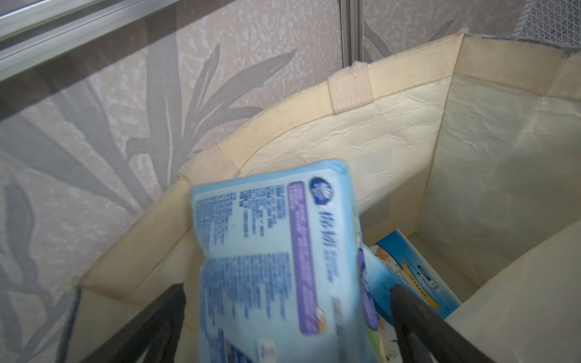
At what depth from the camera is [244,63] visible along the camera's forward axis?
321mm

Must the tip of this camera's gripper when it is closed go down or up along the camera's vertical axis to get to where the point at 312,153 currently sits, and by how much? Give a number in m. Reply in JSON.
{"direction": "up", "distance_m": 0.079}

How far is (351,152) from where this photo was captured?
235mm

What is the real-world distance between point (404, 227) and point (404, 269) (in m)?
0.095

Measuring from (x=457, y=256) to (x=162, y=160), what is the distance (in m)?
0.437

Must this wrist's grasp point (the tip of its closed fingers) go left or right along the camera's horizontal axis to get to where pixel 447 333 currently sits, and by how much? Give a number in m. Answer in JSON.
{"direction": "right", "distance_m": 0.051}

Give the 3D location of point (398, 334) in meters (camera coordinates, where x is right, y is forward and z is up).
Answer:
(0.047, 0.088, -0.063)

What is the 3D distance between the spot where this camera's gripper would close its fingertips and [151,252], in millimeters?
105

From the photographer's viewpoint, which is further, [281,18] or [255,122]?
[281,18]

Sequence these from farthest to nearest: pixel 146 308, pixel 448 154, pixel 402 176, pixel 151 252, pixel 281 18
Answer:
pixel 281 18, pixel 402 176, pixel 448 154, pixel 151 252, pixel 146 308

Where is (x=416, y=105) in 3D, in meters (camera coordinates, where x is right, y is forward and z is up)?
(0.126, 0.202, 0.070)

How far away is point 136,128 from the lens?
0.250 metres

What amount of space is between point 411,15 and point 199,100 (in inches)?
15.91

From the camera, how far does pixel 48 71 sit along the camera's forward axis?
0.187 metres

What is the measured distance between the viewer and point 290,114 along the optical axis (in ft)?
0.680

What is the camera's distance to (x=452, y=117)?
7.95 inches

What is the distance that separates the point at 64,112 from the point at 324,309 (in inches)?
11.40

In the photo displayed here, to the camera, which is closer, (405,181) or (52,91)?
(52,91)

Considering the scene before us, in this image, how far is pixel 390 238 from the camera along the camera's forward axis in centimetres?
28.6

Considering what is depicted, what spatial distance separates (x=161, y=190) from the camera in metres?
0.299

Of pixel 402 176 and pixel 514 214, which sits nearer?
pixel 514 214

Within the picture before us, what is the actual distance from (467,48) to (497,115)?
57mm

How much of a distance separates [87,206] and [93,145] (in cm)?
7.1

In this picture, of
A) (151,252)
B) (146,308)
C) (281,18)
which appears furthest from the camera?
(281,18)

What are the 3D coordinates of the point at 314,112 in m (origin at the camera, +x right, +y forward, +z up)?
(0.026, 0.209, 0.065)

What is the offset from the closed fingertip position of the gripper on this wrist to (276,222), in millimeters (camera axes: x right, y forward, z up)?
(-6, 3, 31)

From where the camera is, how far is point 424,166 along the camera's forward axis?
10.09 inches
